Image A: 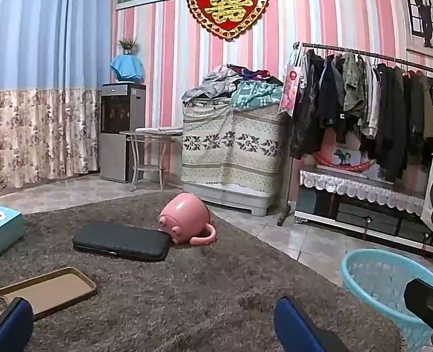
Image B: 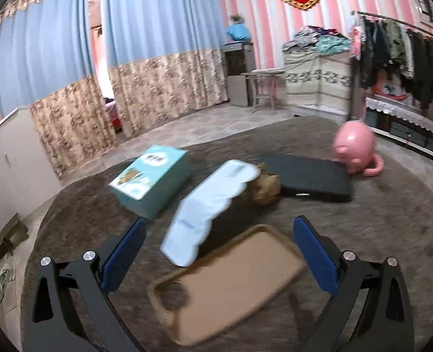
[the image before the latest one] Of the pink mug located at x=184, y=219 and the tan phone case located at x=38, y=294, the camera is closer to the tan phone case.
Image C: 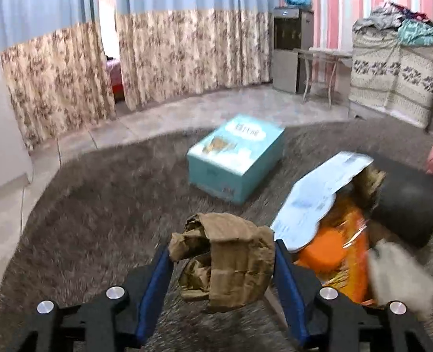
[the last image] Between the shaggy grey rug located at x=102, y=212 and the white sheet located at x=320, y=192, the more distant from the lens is the shaggy grey rug.
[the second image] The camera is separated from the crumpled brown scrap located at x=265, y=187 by 0.21 meters.
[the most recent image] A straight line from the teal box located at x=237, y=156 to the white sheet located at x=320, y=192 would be 0.09 meters long.
